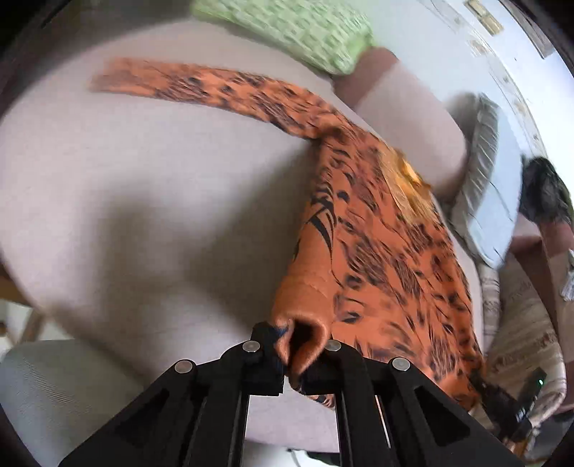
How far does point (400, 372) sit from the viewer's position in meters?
0.06

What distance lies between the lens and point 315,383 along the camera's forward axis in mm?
67

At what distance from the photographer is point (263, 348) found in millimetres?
78

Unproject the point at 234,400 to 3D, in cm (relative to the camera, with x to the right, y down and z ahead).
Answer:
(-1.5, 4.6, 5.0)

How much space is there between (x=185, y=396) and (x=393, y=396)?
0.07 metres

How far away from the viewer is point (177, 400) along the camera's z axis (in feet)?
0.15

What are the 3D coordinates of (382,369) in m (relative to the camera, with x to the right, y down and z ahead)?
(0.036, 0.049, 0.067)

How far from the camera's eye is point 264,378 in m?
0.07

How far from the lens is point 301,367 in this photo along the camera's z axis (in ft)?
0.24

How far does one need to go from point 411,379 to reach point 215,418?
62 millimetres

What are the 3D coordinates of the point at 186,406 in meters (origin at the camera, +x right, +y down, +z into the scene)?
(-0.029, 0.049, 0.046)

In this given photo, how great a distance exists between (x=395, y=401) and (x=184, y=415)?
6.4 centimetres

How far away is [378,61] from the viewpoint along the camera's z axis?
43.3 cm

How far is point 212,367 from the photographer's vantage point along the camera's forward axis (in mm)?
67

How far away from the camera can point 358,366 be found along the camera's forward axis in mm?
65
